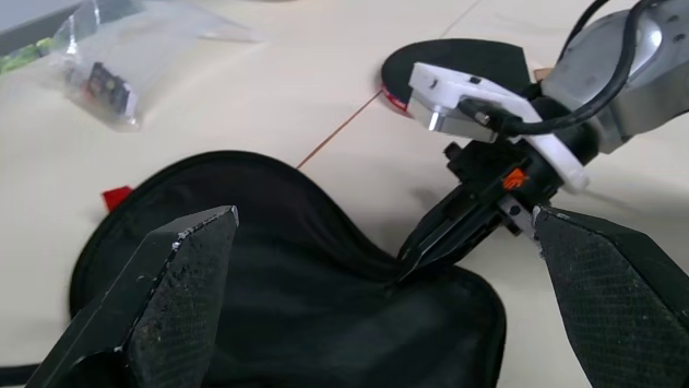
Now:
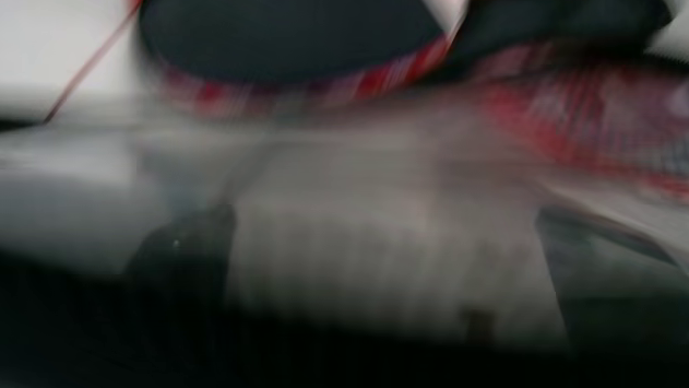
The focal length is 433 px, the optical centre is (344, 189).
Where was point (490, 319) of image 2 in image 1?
out of view
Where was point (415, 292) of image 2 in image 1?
out of view
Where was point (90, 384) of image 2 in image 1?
on the gripper
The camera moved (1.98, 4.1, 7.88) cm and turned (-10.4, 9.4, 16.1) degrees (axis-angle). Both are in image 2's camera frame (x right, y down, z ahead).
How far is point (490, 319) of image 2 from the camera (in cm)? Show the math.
Match in image 1: out of view, so can't triangulate
Depth by eye ≈ 12.6 cm
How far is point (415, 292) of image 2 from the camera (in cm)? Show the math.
Match in image 1: out of view, so can't triangulate
Depth by eye ≈ 13.9 cm
